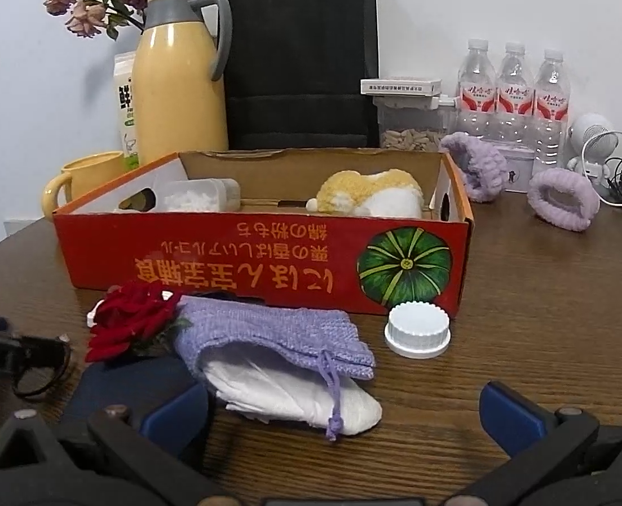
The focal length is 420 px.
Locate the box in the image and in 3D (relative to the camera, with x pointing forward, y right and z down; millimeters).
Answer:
(260,267), at (278, -34, 10)

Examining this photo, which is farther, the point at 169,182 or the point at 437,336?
the point at 169,182

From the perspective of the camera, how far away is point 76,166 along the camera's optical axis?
1.759ft

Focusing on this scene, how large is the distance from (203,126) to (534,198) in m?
0.442

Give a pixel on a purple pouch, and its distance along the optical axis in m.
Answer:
(277, 335), 0.182 m

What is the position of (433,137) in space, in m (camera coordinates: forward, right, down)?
(0.561, 0.170, -0.165)

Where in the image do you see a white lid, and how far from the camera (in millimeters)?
(418, 330), 233 millimeters

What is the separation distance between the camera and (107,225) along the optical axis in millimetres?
292

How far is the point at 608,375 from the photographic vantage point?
19.9cm

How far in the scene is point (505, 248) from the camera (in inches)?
14.57

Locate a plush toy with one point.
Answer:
[373,194]

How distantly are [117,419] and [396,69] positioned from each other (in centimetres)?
70.0

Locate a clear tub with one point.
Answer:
(201, 197)

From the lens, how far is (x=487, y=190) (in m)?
0.480

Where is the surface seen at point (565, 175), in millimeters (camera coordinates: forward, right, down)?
(407, 285, -93)

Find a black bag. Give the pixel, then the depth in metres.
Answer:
[302, 59], 0.595 metres

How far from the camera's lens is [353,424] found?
6.98 inches

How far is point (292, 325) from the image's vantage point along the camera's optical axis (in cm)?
21.1

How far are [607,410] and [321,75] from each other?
1.858ft

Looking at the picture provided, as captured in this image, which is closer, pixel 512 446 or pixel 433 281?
pixel 512 446

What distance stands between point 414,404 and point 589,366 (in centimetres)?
11.9

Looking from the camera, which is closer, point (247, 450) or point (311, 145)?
point (247, 450)

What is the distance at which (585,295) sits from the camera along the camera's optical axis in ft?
0.934
